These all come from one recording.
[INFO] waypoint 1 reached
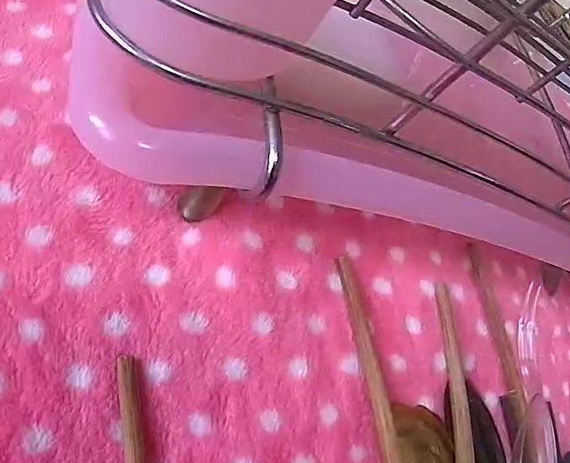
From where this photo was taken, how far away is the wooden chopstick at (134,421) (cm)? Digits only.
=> 11.7
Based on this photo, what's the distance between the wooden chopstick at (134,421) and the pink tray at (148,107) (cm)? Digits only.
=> 7.9
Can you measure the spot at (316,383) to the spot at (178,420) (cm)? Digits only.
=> 4.5
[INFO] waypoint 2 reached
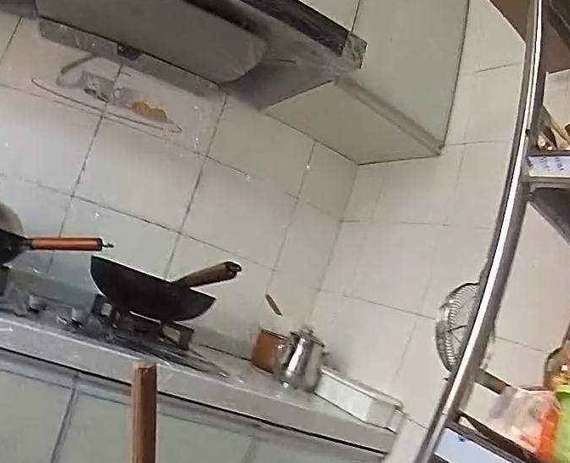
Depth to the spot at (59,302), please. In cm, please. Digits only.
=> 117.7
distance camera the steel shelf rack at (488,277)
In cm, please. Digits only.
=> 68.3
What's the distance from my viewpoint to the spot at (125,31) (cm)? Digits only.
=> 132.6
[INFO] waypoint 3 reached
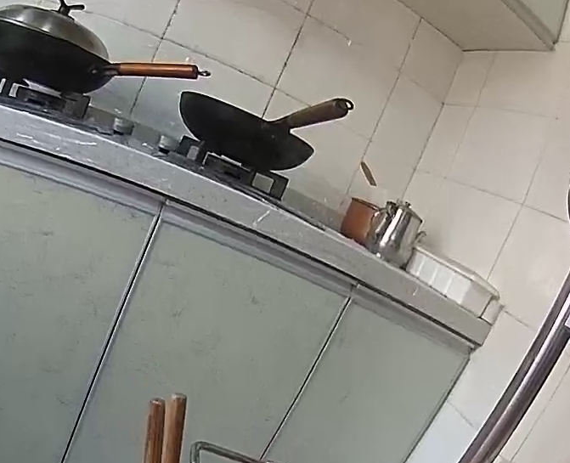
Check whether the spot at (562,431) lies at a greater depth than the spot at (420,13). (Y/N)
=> N.
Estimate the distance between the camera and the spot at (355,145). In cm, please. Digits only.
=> 156.5
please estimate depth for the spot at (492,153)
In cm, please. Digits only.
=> 136.9
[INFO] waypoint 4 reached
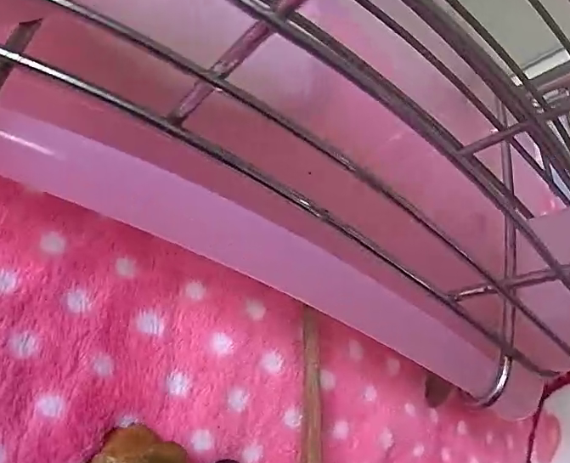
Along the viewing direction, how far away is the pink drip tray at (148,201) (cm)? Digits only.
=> 11.0
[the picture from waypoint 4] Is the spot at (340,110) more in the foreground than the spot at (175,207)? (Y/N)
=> N.
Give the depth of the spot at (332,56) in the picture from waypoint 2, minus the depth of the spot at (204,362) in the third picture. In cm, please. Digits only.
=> 25.3
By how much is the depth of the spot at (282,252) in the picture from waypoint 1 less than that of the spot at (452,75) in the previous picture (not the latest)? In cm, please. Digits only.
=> 146.3
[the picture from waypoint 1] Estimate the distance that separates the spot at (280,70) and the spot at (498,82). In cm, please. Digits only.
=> 5.9
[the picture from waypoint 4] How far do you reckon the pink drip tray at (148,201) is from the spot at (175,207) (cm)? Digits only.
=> 0.6
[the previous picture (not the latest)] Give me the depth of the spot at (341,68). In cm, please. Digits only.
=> 150.0
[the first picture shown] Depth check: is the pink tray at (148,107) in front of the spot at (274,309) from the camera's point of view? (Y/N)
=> Y.
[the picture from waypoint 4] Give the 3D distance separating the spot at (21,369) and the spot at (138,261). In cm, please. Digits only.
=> 4.3
